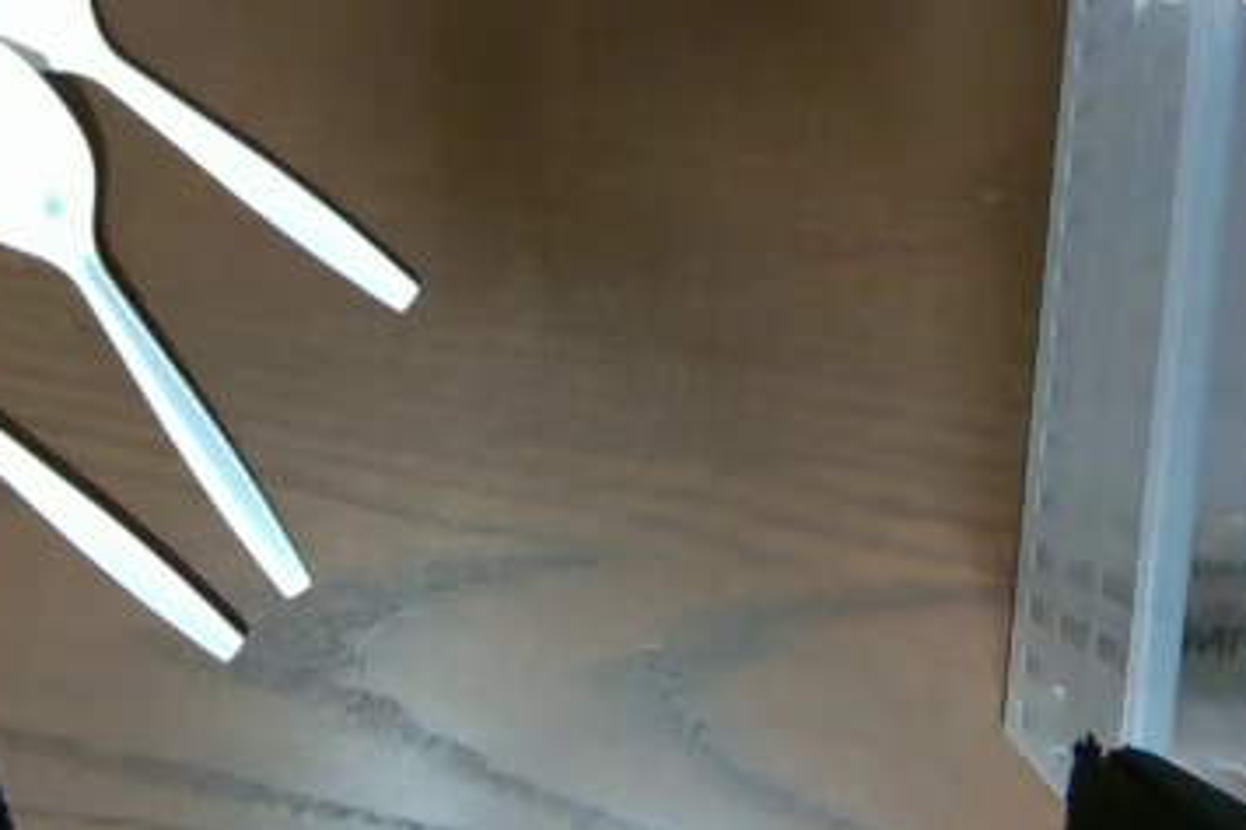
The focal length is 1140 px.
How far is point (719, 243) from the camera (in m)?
0.289
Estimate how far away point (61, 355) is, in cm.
29.4
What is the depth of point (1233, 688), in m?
0.287
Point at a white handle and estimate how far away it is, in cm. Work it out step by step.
Location: (183, 418)
Edge pixels: (82, 263), (299, 590)
Size in pixels = sqrt((299 - 82)^2 + (590 - 263)^2) = 392 px
Real size: about 10.0 cm
Distance = focal length * real size / size in pixels = 1140 * 10.0 / 392 = 29.1 cm
